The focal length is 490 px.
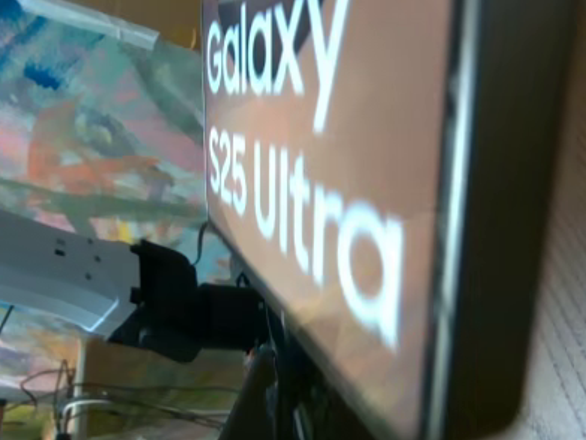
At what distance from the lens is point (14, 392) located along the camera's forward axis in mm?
1586

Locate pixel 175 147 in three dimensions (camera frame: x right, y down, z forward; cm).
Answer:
(-25.4, -15.8, 104.5)

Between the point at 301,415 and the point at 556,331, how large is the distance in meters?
0.230

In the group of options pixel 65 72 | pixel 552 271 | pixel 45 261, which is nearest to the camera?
pixel 552 271

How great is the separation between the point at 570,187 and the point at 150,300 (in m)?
0.317

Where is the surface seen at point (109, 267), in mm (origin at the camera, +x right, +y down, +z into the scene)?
(-148, 38, 390)

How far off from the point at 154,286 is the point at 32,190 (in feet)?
2.637

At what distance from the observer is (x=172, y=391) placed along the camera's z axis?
1.658 m

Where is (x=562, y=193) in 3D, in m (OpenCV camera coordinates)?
(0.146, -0.014, 0.263)

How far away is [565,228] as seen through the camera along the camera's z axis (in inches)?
10.16

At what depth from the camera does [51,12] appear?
0.767 m

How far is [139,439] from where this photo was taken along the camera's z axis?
93.14 inches

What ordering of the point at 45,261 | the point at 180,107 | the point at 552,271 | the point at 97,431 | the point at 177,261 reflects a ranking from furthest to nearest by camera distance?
1. the point at 97,431
2. the point at 180,107
3. the point at 177,261
4. the point at 45,261
5. the point at 552,271

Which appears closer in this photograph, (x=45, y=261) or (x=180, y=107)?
(x=45, y=261)

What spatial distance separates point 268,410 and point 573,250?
23.5 cm

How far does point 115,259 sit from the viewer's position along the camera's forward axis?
398 millimetres

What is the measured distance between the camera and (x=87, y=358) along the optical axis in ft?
4.893

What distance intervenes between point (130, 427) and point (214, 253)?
1.204 meters

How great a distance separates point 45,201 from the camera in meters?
1.094

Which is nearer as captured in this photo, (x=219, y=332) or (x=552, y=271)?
(x=552, y=271)

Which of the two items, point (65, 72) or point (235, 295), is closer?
point (235, 295)

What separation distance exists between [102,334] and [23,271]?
3.45 inches

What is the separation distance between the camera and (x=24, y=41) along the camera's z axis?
0.803m
